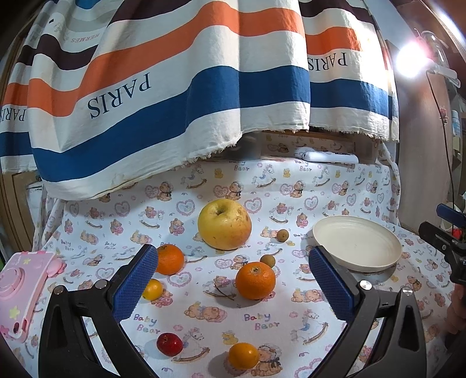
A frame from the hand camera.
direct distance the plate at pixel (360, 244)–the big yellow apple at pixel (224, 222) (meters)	0.268
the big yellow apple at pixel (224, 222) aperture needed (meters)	0.084
